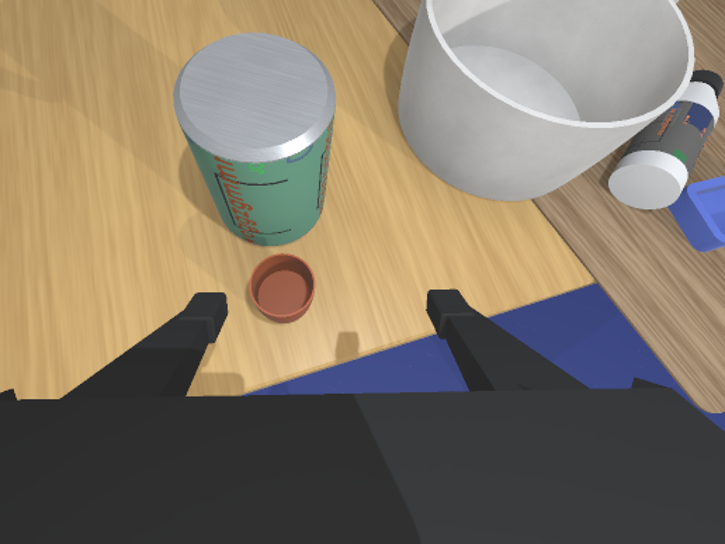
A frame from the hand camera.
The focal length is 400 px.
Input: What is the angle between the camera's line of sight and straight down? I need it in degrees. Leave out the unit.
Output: 19
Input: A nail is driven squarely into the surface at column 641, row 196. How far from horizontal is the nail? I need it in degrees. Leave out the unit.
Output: 0
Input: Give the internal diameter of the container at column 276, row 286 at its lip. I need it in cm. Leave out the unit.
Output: 4
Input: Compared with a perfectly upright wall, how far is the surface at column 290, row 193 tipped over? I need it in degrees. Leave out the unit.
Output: 0
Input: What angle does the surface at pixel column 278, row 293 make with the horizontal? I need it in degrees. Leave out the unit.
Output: 0
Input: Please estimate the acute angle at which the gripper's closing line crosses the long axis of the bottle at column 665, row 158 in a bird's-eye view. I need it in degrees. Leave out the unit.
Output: 50
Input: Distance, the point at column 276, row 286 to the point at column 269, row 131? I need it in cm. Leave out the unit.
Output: 11
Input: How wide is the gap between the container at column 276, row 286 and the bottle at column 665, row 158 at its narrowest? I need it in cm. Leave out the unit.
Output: 23
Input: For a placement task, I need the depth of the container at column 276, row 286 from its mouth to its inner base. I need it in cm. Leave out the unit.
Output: 3
